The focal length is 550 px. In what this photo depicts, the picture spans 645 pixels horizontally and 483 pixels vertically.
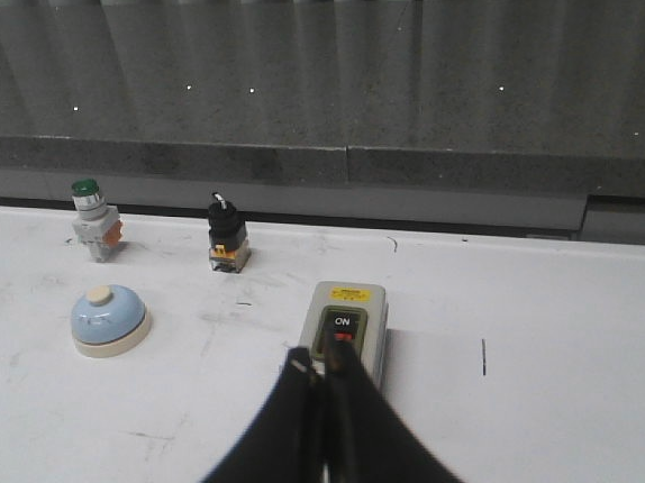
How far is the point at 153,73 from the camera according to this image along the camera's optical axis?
75.2 centimetres

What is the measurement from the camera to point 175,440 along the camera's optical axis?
38.0cm

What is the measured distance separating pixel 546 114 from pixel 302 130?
245 mm

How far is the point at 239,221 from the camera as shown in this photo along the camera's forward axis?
51.5 cm

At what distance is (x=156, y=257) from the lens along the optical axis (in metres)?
0.56

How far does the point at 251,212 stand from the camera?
0.61 metres

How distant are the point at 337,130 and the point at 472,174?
141 millimetres

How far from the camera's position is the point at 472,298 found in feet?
1.58

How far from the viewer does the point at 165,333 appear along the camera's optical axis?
467 mm

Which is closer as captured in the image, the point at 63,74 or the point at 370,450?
the point at 370,450

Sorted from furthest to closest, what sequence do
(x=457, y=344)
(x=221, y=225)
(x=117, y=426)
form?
(x=221, y=225) → (x=457, y=344) → (x=117, y=426)

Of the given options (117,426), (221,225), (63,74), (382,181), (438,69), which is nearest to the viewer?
(117,426)

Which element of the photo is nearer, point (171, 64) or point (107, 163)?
point (107, 163)

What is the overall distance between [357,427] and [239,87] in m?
0.66

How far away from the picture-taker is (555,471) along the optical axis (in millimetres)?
349

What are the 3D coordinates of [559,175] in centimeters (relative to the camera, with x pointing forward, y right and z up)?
(49.8, 21.0, 5.8)

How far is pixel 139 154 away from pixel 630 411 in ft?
1.61

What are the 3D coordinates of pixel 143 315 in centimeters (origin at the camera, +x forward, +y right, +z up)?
(46.1, -14.9, -6.1)

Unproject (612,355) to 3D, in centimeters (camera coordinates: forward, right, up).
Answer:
(42.4, 21.8, -8.5)

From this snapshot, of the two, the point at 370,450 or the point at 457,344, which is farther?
the point at 457,344

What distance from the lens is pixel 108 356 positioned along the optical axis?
447 millimetres

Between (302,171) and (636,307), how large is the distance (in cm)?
31.5
